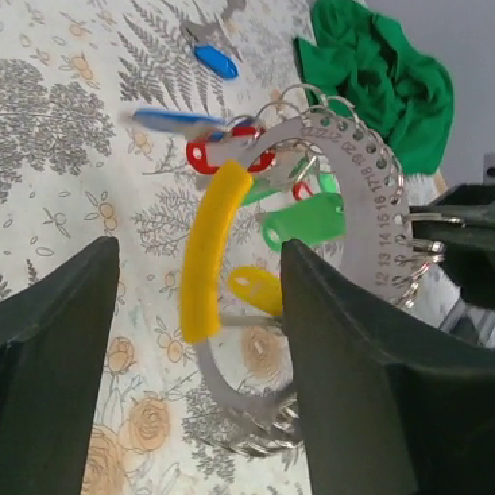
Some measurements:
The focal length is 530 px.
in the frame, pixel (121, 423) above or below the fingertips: Below.
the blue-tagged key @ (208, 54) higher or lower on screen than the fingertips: Higher.
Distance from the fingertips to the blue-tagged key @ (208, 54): 29.6cm.
